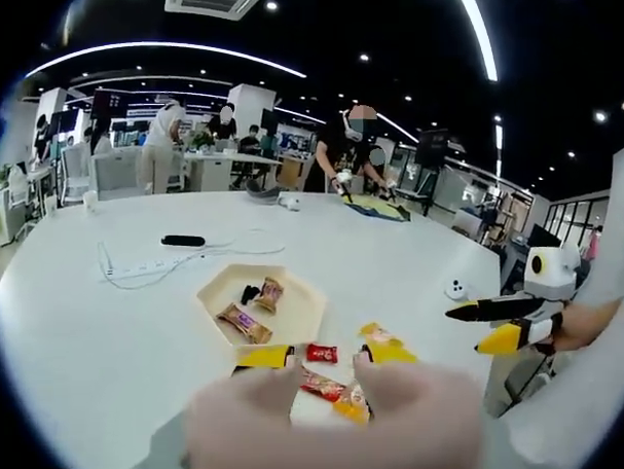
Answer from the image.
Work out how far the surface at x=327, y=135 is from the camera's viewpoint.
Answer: 1.45 m
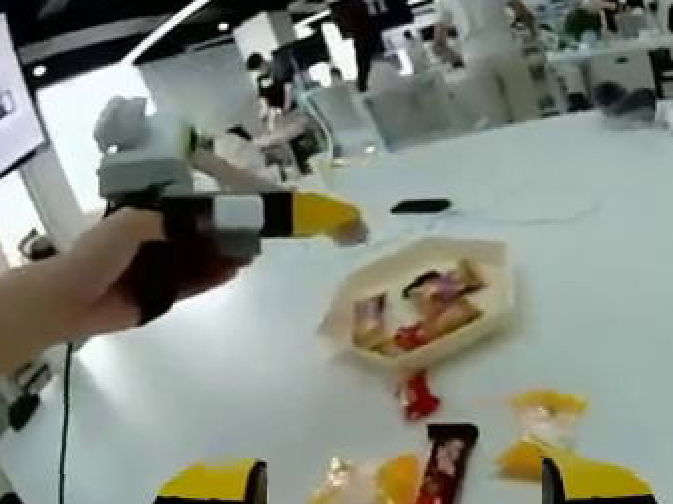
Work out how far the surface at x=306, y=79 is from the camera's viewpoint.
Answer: 3.93 m
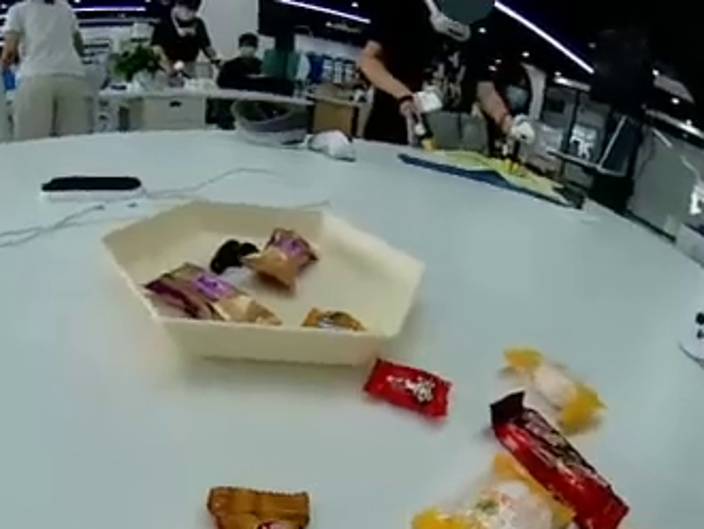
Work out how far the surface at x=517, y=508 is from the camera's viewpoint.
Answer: 0.16 m
